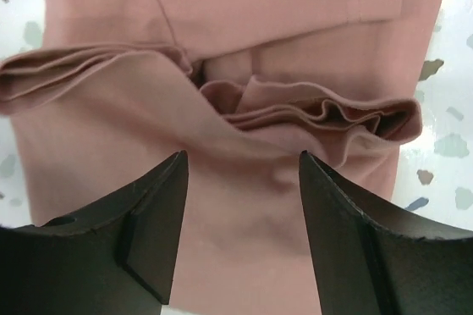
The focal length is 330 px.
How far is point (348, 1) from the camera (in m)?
0.15
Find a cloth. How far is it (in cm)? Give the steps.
Location: (241, 39)
Edges: (8, 115), (420, 115)
Size in the image = 420 − 8 = 412 px
Physical size ≈ 20.3 cm
Depth = focal length × physical size / size in the image = 330 × 20.3 / 412 = 16.3 cm
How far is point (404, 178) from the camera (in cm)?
20.2
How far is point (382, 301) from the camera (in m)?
0.06
